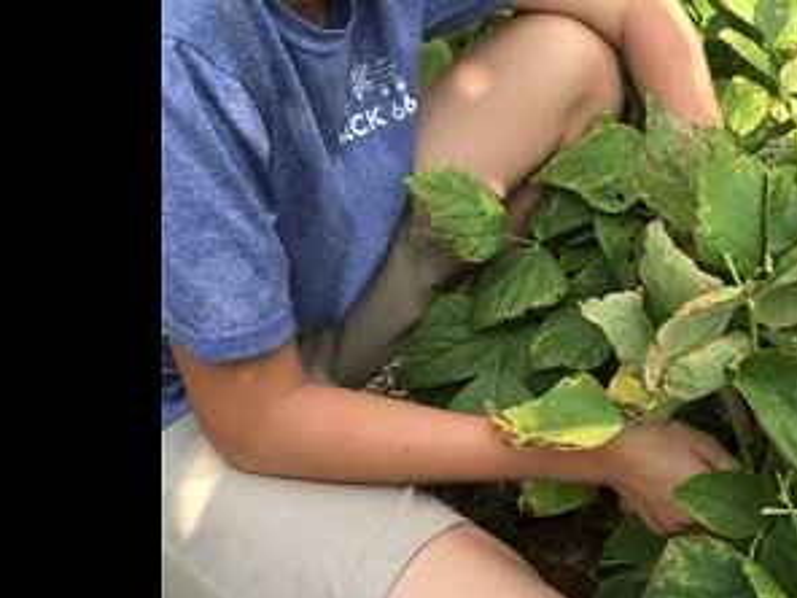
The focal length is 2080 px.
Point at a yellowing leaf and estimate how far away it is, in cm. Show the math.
Position in the image: (564, 416)
Opposite edges: (496, 426), (617, 410)
Span in the image = sqrt((617 - 496)^2 + (426 - 410)^2) = 122 px
Actual span ≈ 8.5 cm
Depth = focal length * actual span / span in the image = 2080 * 8.5 / 122 = 144.9 cm
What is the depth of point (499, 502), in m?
1.95
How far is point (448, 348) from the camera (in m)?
1.69
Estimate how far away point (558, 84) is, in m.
1.76
